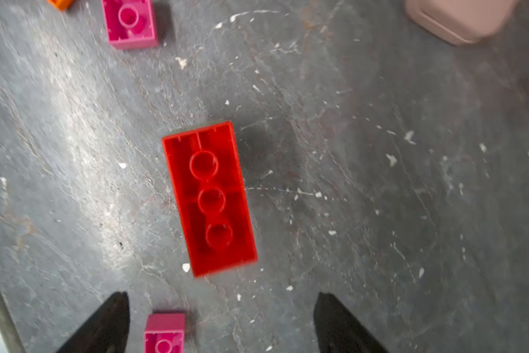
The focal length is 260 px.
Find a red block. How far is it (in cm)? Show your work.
Location: (200, 151)
Opposite edges: (196, 129), (228, 268)
Size in the image = sqrt((228 - 196)**2 + (268 - 129)**2) = 143 px
True size ~ 6.3 cm
Distance = focal length * true size / size in the image = 260 * 6.3 / 143 = 11.5 cm
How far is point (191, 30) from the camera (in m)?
0.201
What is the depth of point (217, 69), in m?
0.207
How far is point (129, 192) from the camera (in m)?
0.214
